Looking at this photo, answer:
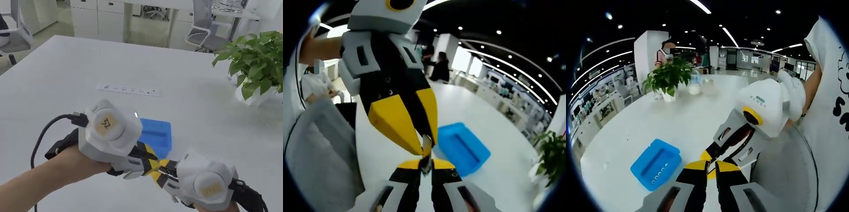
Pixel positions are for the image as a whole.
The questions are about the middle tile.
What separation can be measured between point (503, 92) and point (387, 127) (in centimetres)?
555.0

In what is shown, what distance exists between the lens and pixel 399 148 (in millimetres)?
245

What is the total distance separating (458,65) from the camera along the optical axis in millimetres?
4534

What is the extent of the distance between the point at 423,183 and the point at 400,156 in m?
0.092

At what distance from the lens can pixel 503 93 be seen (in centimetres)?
358.4

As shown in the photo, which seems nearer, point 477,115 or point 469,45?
point 477,115

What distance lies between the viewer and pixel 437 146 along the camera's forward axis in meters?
0.283

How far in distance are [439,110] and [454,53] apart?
12.911 ft

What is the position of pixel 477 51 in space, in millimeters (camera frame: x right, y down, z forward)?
(2710, -3175, 3553)

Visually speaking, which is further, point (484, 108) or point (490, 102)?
point (490, 102)

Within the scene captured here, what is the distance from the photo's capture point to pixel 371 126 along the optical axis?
275 millimetres

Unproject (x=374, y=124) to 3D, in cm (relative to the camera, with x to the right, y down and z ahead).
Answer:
(-4.0, 1.0, 6.5)

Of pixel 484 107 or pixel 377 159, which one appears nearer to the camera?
pixel 377 159

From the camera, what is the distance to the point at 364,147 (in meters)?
0.207

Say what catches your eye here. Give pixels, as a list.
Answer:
- tweezers (426, 147)

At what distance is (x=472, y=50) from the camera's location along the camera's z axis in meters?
3.724

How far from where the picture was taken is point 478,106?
715 mm

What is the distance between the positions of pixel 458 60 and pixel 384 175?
543.7 cm
